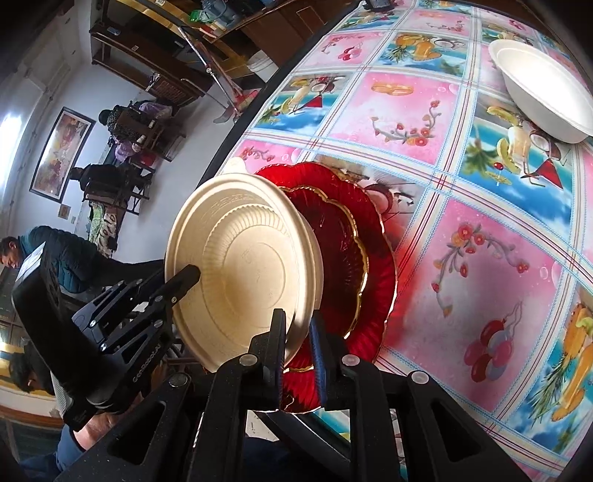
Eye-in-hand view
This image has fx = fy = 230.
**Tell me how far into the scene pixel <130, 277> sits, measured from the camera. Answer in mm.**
1235 mm

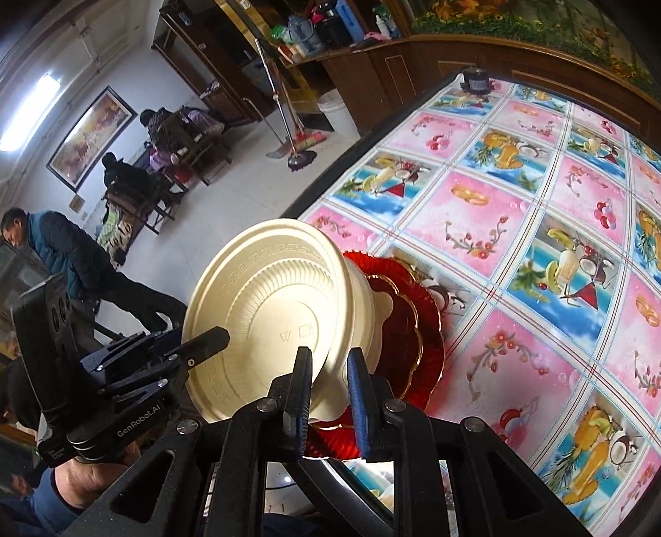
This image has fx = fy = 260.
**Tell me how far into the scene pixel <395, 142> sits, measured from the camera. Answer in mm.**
414 mm

